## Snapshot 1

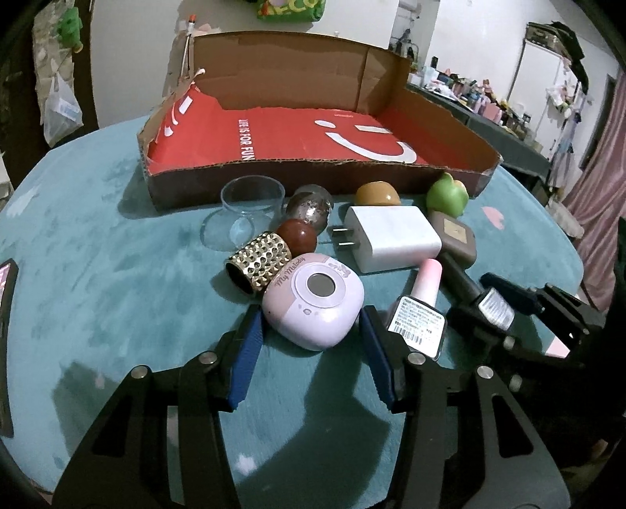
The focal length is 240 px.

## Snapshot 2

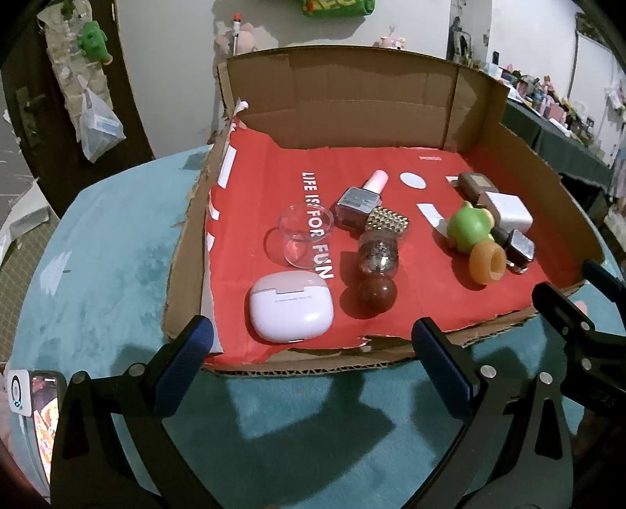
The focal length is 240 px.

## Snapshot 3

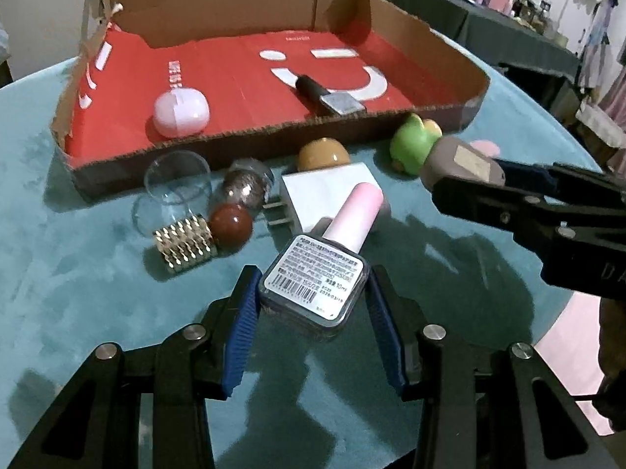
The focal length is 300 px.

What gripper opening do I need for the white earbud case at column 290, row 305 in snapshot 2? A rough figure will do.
50 millimeters.
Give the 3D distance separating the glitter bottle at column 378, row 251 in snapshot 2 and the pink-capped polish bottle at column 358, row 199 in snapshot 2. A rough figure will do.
59 millimeters.
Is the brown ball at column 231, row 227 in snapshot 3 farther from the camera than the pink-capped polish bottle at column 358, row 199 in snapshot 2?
Nope.
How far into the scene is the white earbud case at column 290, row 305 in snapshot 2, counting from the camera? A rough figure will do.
136 millimeters.
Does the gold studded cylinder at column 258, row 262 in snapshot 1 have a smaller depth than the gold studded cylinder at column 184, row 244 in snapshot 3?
Yep.
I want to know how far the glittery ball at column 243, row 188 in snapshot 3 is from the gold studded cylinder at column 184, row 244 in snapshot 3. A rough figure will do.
49 millimeters.
